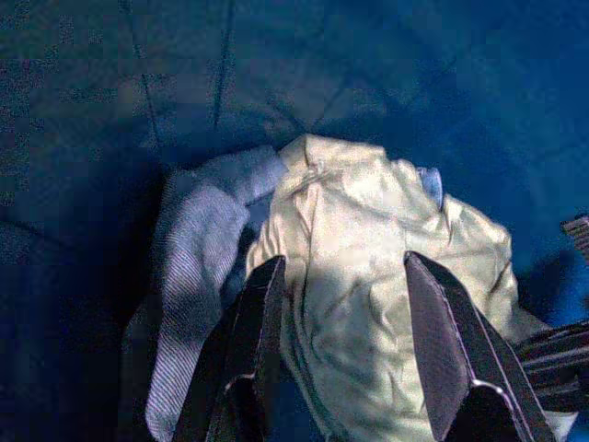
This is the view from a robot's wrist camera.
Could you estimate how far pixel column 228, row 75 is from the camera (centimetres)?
In this image, the depth of pixel column 228, row 75 is roughly 19.0 cm.

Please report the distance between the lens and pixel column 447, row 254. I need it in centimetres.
From where the picture was taken, pixel column 447, row 254 is about 23.6 cm away.

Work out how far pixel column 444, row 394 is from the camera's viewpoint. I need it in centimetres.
Judging by eye, pixel column 444, row 394 is 7.8 cm from the camera.

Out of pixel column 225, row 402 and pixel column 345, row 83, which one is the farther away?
Of the two, pixel column 225, row 402 and pixel column 345, row 83, the farther is pixel column 345, row 83.

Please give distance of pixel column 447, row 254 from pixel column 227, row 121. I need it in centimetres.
The segment joining pixel column 447, row 254 and pixel column 227, row 121 has a length of 15.8 cm.

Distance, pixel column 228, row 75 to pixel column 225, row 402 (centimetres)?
Going straight from pixel column 228, row 75 to pixel column 225, row 402 covers 16.4 cm.

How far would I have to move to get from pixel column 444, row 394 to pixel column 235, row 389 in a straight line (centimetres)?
Between pixel column 444, row 394 and pixel column 235, row 389, the distance is 4.3 cm.

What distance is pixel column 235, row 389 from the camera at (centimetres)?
The range from the camera to pixel column 235, row 389 is 7.0 cm.

